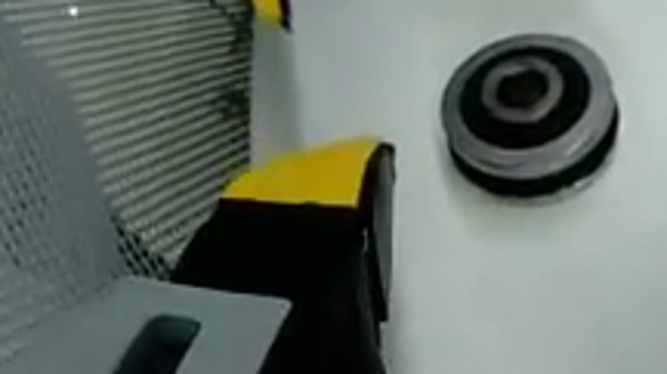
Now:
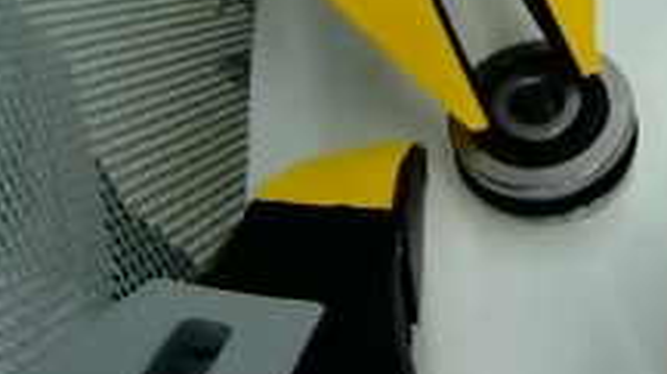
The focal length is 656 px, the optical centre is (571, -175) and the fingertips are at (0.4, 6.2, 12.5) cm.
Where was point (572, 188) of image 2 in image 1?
[555, 168]
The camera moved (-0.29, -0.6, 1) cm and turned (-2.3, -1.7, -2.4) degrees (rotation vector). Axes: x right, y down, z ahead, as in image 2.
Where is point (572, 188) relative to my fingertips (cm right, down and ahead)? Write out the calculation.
Same point in image 1: (555, 168)
Lens distortion: too large to triangulate
Depth by eye ≈ 11.9 cm
Right of the camera ≈ 0.0 cm
Down from the camera ≈ 7.4 cm
Offset = (right, down, depth) - fingertips = (0.0, 7.4, 11.9) - (0.4, 6.2, 12.5) = (-0.4, 1.2, -0.6) cm
If I closed now, would that point be between the fingertips? maybe
